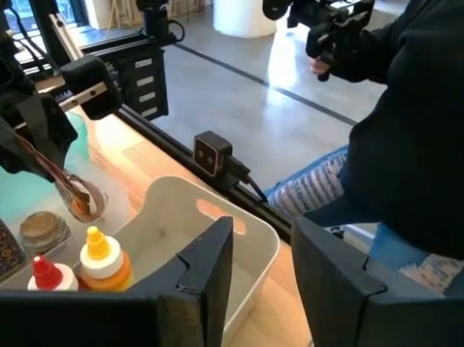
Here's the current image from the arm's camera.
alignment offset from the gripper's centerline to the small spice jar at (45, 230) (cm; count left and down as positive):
(18, 9)
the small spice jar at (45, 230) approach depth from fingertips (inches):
6
